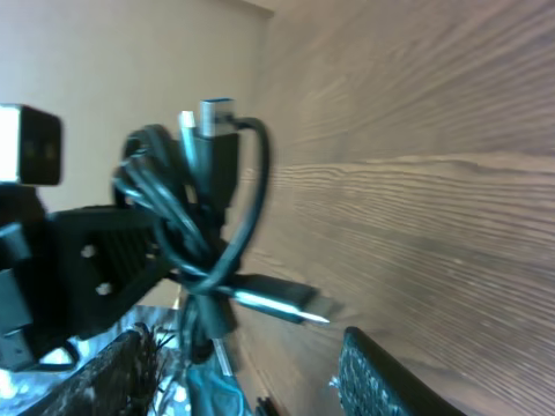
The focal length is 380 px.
Please determine whether pixel [170, 74] is closer to the camera than pixel [541, 180].
[a] No
[b] Yes
Answer: a
Is it the case that pixel [28, 199] is closer to the camera than pixel [364, 145]?
[a] Yes
[b] No
Answer: a
How distant is pixel [541, 180] from pixel [282, 212]?
[a] 43.0 cm
[b] 5.8 cm
[c] 11.3 cm
[d] 22.0 cm
Answer: a
Identify the one closer to the camera: pixel [332, 393] or pixel [304, 143].
[a] pixel [332, 393]
[b] pixel [304, 143]
Answer: a
what is distance of pixel [282, 212] to the camera
[a] 40.7 cm
[b] 64.7 cm
Answer: b
In three-dimensional space, how far apart are pixel [170, 74] and pixel [364, 145]?
[a] 123.2 cm
[b] 61.4 cm
[c] 30.6 cm
Answer: b
